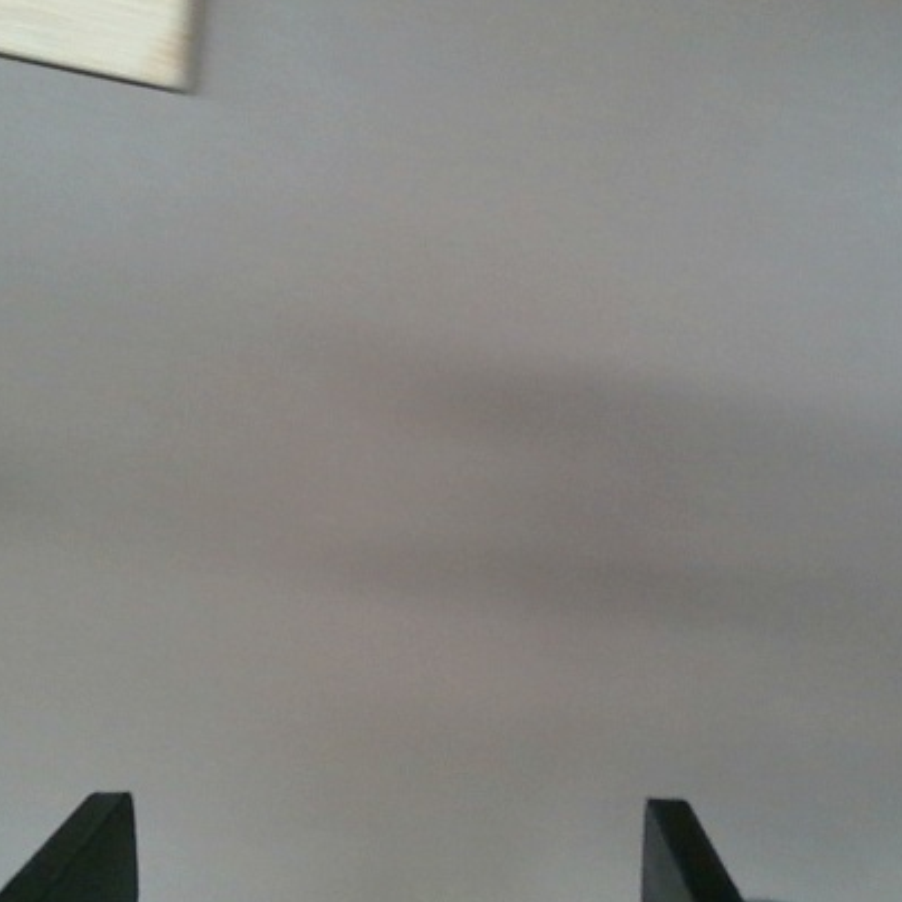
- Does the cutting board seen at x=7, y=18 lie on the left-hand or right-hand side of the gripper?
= left
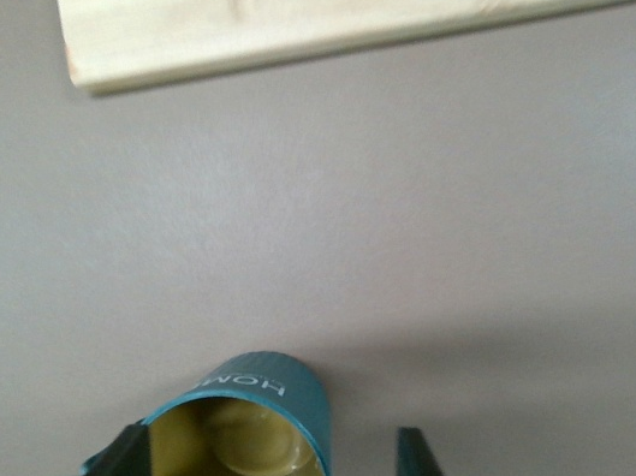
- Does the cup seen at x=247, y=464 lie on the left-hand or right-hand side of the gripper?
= left
